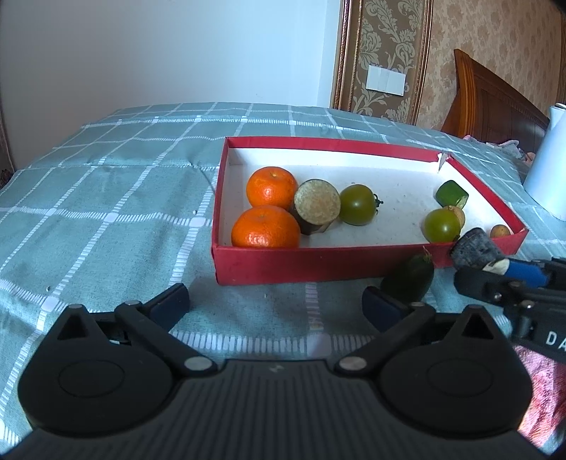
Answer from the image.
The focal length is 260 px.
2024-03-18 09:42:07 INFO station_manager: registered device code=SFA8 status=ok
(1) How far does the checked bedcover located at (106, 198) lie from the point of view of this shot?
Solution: 23.5 cm
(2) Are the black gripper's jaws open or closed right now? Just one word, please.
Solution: Open
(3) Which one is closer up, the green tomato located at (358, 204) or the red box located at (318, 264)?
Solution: the red box
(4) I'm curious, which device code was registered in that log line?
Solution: The registered device code was SFA8.
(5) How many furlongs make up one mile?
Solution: There are 8 furlongs in one mile.
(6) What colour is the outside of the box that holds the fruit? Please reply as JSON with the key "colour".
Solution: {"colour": "red"}
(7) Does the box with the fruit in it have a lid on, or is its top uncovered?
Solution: The top of the box is uncovered, so you can see the fruit inside.
